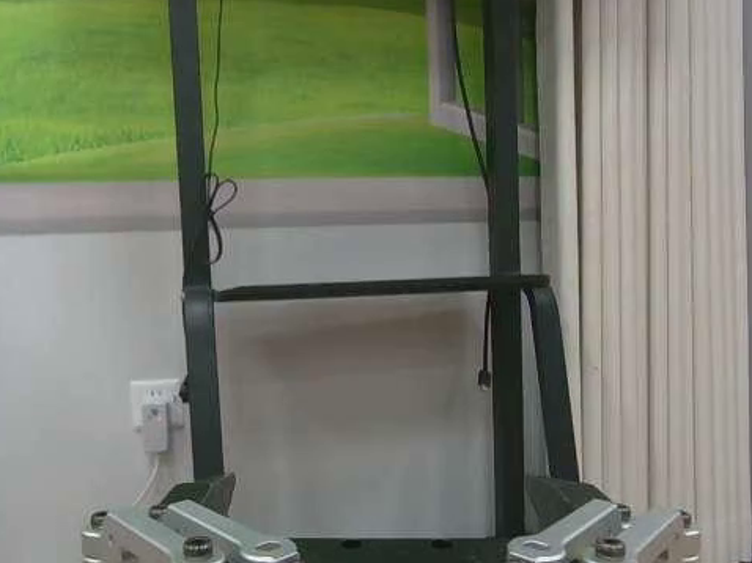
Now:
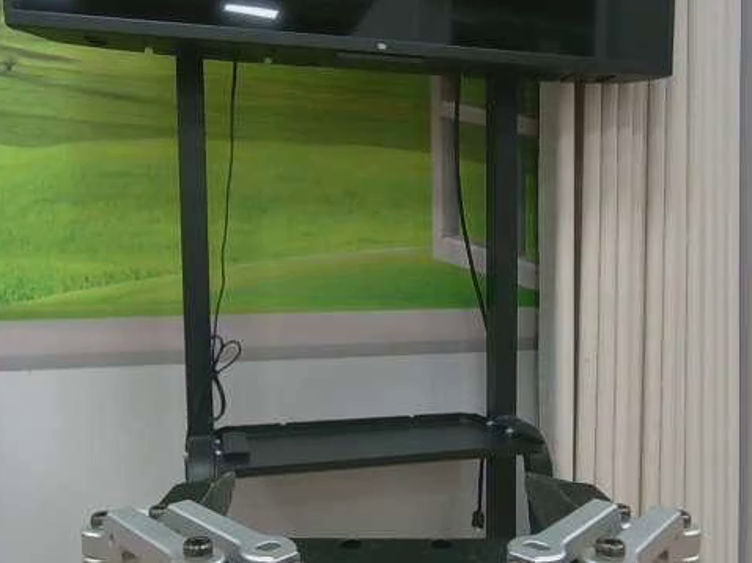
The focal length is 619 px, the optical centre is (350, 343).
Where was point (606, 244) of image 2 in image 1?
[607, 95]
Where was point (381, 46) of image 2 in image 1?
out of view
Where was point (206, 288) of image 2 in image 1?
[200, 137]
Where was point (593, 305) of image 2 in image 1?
[596, 158]
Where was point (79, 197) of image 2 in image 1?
[67, 55]
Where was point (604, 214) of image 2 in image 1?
[605, 64]
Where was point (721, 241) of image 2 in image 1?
[725, 94]
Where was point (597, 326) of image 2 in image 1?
[600, 179]
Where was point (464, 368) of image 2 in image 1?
[466, 237]
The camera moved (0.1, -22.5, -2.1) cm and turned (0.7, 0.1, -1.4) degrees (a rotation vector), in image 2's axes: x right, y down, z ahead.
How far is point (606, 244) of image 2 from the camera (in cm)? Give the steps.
Match in image 1: (607, 95)
Lens distortion: small
Without the rotation = (607, 95) rotated by (-0.7, -0.1, 1.4) degrees = (610, 110)
Parallax in y = 110 - 244 = -134 px
Pixels from centre = 110 - 343 = -233 px
Depth = (focal length × move down - pixels from centre × move ahead) / parallax = (619 × (-22.5) - (-233) × (-2.1)) / (-134) = (-13927.5 - 489.3) / (-134) = -14416.8 / (-134) = 107.6 cm
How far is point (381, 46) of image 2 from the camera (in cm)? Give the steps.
Match in image 1: out of view, so can't triangulate
Estimated depth ≈ 86.0 cm
